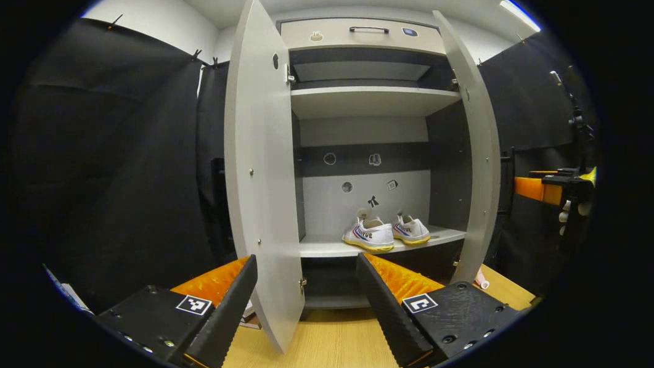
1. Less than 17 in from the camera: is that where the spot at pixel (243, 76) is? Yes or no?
Yes
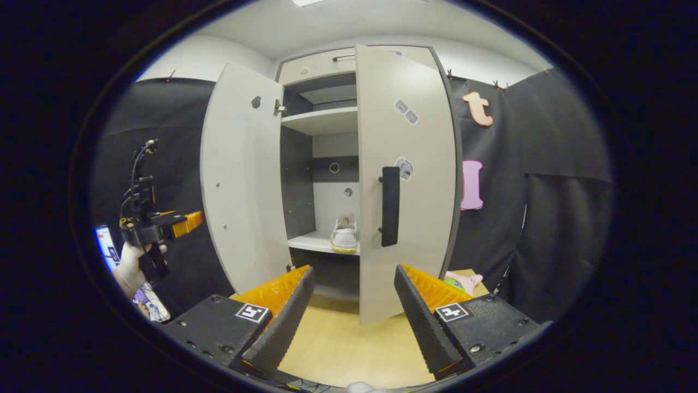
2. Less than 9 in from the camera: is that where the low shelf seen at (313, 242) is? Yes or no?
No
